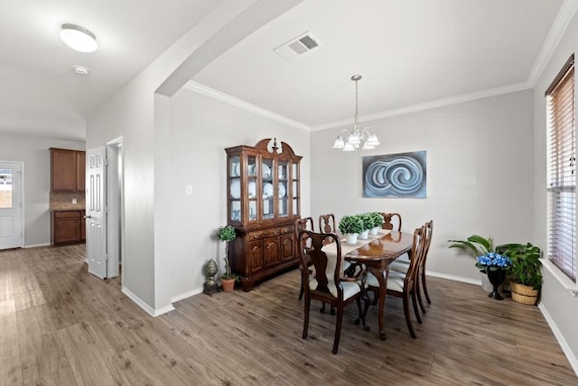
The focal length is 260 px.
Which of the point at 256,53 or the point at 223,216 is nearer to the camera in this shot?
the point at 256,53

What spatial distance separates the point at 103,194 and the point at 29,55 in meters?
1.92

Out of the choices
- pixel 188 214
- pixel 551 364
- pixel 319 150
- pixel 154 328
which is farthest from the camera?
pixel 319 150

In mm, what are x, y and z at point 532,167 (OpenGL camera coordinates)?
(3015, 316, -3211)

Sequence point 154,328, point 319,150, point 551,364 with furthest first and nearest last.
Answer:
point 319,150, point 154,328, point 551,364

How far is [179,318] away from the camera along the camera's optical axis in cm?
269

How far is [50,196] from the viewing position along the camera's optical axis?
6422 millimetres

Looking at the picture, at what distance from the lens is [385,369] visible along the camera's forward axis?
1933 millimetres

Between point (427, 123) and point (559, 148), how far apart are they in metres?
1.72

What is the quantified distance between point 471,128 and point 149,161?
4.20 meters

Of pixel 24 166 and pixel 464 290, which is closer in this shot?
pixel 464 290

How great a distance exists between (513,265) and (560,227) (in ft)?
2.57

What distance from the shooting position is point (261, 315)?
275 centimetres

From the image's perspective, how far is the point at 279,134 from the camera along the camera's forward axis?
15.3 ft

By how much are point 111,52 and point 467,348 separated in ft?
13.8

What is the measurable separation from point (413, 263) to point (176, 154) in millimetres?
2834

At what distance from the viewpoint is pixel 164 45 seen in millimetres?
2404

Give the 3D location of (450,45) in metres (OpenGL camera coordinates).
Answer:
(1.50, 1.37, -2.38)

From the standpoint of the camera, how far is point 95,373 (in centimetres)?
191

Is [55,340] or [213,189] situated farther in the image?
[213,189]

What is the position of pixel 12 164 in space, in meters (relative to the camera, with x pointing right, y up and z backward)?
(-6.32, 0.65, -5.86)

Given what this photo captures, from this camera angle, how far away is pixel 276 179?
401cm

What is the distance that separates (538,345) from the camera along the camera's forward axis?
220 cm
